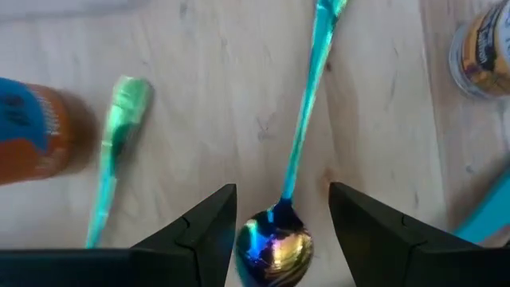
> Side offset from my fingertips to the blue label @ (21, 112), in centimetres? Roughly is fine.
It comes to 10 cm left.
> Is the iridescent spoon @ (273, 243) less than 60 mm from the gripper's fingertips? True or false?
true
